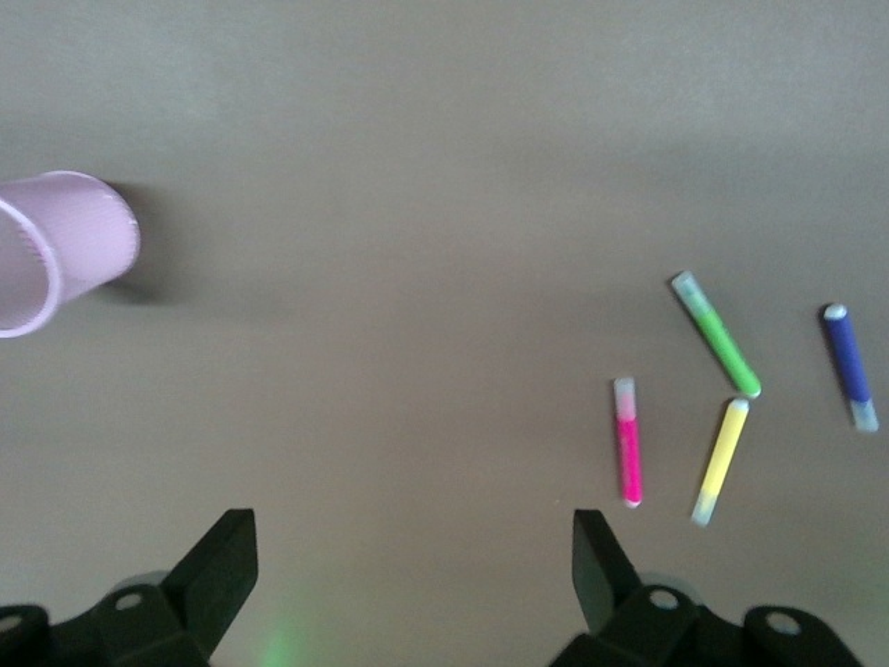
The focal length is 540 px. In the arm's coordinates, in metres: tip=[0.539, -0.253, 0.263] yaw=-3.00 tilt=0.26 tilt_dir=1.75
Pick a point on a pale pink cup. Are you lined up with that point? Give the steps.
Pale pink cup: at (70, 232)
Where the gripper would land: (431, 301)
Error right in the picture ≈ -0.218 m
Error up in the picture ≈ 0.068 m
Picture right, in the arm's axes = (cos(yaw), sin(yaw)) = (cos(-3.00), sin(-3.00)) = (-0.990, -0.141)
Picture up, in the arm's axes = (-sin(yaw), cos(yaw)) = (0.141, -0.990)
Move = error right × picture right + error up × picture up = -0.218 × (-0.990, -0.141) + 0.068 × (0.141, -0.990) = (0.225, -0.037) m
New position = tip + move = (0.539, -0.253) + (0.225, -0.037) = (0.764, -0.290) m
Distance to move = √(0.225² + (-0.037)²) = 0.228 m
Lined up (within 0.02 m)? 0.228 ≥ 0.02, so no
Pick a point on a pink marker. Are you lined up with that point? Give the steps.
Pink marker: at (625, 385)
Where the gripper would land: (431, 301)
Error right in the picture ≈ 0.161 m
Error up in the picture ≈ -0.076 m
Picture right, in the arm's axes = (cos(yaw), sin(yaw)) = (cos(-3.00), sin(-3.00)) = (-0.990, -0.141)
Picture up, in the arm's axes = (-sin(yaw), cos(yaw)) = (0.141, -0.990)
Move = error right × picture right + error up × picture up = 0.161 × (-0.990, -0.141) + (-0.076) × (0.141, -0.990) = (-0.170, 0.053) m
New position = tip + move = (0.539, -0.253) + (-0.170, 0.053) = (0.369, -0.200) m
Distance to move = √((-0.170)² + 0.053²) = 0.178 m
Lined up (within 0.02 m)? 0.178 ≥ 0.02, so no
